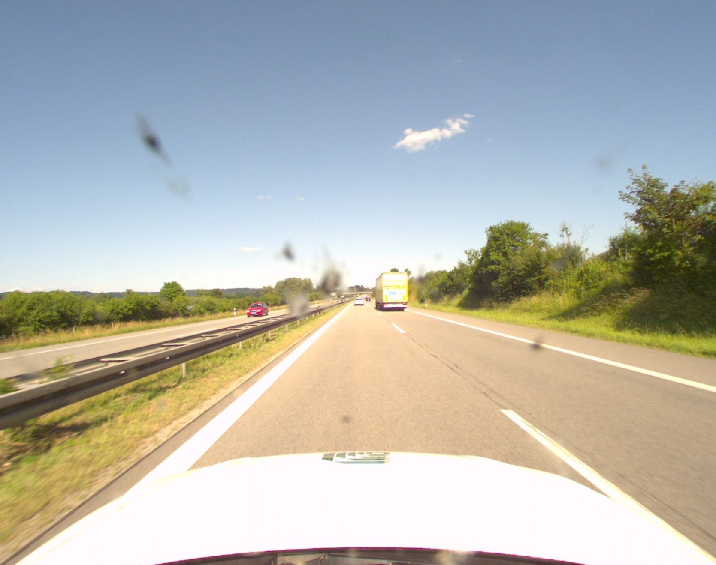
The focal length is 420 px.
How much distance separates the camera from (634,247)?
17669mm

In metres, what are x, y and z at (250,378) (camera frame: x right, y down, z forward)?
(-2.01, 1.79, 7.69)

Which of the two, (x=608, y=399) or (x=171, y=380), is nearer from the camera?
(x=608, y=399)

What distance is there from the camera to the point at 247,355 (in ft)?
35.0

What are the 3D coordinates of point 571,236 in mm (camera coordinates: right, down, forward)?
(16965, -3580, 33524)

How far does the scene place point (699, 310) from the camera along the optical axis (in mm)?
14539

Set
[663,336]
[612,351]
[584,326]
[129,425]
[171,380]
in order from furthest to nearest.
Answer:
[584,326], [663,336], [612,351], [171,380], [129,425]

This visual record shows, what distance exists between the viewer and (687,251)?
16.0 m

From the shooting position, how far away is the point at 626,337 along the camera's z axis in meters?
13.6

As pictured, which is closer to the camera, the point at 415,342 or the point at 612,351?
the point at 612,351

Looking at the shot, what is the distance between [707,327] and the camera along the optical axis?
44.7 ft

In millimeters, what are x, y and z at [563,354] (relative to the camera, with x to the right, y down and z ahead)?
(5046, 1774, 10292)

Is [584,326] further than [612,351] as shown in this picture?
Yes

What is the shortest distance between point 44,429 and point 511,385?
21.1 ft

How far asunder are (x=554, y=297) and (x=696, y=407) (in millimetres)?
22642

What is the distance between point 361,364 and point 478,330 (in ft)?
33.9

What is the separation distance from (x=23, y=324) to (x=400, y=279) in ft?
104

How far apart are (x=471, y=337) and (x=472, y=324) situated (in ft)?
20.4

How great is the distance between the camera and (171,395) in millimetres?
6205

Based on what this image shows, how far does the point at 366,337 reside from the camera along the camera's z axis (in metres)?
15.2

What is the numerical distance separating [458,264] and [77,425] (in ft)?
157

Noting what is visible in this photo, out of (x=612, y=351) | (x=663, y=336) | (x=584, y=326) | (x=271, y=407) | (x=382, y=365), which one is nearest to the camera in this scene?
(x=271, y=407)

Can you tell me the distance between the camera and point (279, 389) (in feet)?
22.4
